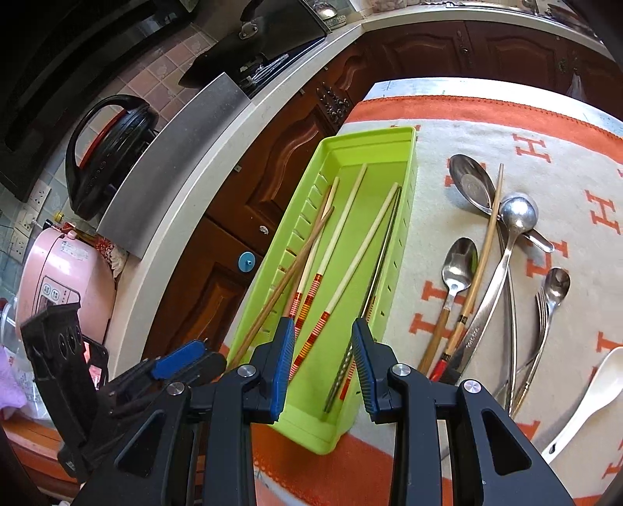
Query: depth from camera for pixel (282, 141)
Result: 41.8 cm.
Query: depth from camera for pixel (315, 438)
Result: 14.1 cm.
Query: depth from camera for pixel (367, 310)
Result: 19.8 cm.
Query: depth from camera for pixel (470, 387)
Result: 6.5 cm.
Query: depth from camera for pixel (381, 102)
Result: 32.8 cm.
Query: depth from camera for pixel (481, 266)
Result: 15.9 cm.
